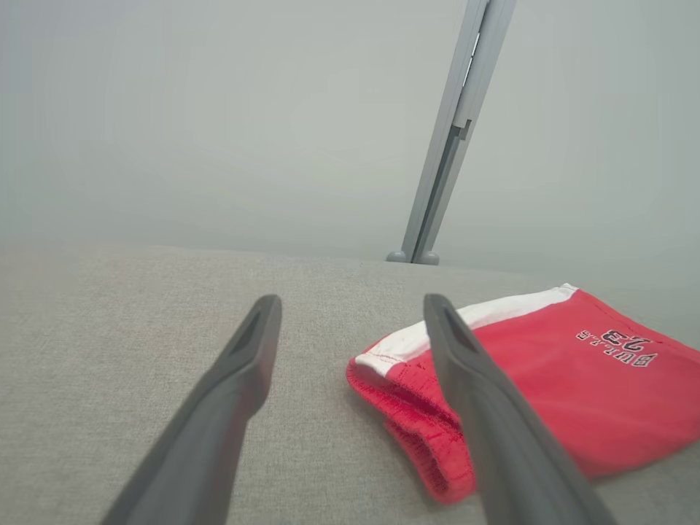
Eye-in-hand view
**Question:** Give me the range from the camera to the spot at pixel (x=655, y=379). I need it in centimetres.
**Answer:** Somewhere near 24.0 centimetres.

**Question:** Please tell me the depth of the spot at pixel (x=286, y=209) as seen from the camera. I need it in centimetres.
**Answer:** Its depth is about 64.9 centimetres.

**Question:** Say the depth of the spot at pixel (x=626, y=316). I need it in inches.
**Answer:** Close to 14.9 inches.

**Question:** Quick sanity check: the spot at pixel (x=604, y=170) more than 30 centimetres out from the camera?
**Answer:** Yes.

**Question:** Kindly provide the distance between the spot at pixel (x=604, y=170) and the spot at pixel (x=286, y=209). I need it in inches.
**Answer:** They're about 24.1 inches apart.

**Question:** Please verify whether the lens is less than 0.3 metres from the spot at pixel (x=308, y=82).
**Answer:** No.

